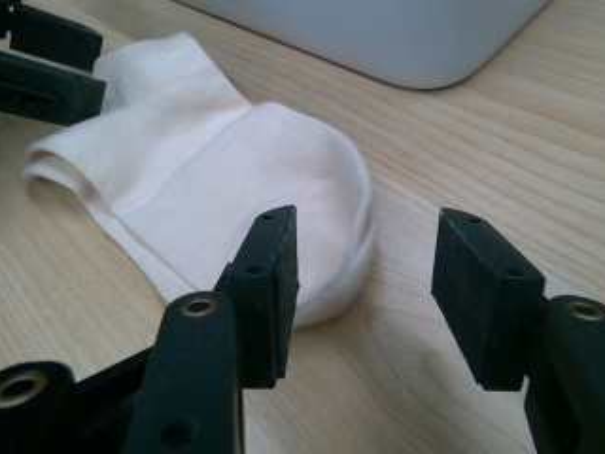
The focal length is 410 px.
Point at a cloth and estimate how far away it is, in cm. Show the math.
Location: (188, 159)
Endpoints: (148, 277), (282, 106)
Size in the image = sqrt((282 - 148)^2 + (277 - 106)^2) = 217 px
Physical size ≈ 8.6 cm
Distance from the camera = focal length * physical size / size in the image = 410 * 8.6 / 217 = 16.2 cm
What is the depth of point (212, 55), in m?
0.236
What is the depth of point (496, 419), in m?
0.109
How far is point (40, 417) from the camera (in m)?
0.050
